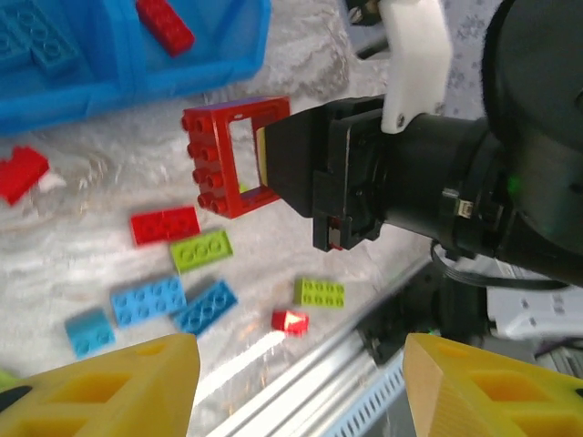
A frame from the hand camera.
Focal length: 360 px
Question: 2 centimeters wide hole, the lime green rectangular plastic brick at (209, 248) pass or not
(yes/no)
Answer: no

Question: What is the longest dimension of the lime green rectangular plastic brick at (209, 248)?
Answer: I'd put the lime green rectangular plastic brick at (209, 248) at 6.2 centimeters.

Question: Depth estimate for the lime green rectangular plastic brick at (209, 248), please.
Answer: That's 38.9 centimeters.

Question: What's the depth of the blue bin at (106, 66) in this frame?
Answer: 32.8 centimeters from the camera.

